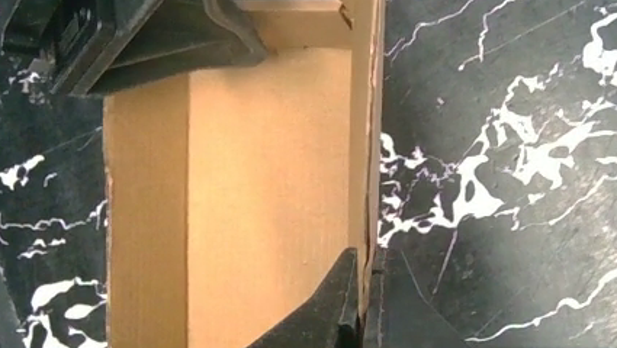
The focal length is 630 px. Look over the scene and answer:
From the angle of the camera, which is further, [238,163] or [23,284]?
[23,284]

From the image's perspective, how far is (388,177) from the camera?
289 millimetres

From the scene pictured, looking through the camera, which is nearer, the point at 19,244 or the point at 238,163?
the point at 238,163

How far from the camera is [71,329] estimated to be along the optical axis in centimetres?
33.7

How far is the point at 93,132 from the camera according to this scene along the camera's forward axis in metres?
0.34

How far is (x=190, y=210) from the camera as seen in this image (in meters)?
0.30

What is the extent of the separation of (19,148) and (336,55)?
7.07 inches

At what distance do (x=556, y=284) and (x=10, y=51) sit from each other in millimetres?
224

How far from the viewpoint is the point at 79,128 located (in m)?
0.34

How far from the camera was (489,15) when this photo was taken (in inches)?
10.89

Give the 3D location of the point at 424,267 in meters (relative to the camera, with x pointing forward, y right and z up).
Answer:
(0.282, 0.053, -0.043)

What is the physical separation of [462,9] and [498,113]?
0.166 ft

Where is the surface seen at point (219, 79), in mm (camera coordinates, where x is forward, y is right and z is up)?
(296, -39, 43)

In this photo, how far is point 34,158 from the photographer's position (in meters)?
0.35

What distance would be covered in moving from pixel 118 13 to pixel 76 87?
42 mm

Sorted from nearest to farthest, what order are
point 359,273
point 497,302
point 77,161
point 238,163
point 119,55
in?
1. point 359,273
2. point 119,55
3. point 497,302
4. point 238,163
5. point 77,161

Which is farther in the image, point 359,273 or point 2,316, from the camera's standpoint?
point 2,316

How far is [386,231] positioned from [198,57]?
0.11m

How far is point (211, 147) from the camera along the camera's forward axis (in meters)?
0.30

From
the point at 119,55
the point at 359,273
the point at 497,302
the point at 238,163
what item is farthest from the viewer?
the point at 238,163

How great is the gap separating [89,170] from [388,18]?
168 millimetres

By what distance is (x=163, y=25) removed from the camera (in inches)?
8.80

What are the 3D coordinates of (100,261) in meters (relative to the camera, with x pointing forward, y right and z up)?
(0.333, -0.102, -0.044)
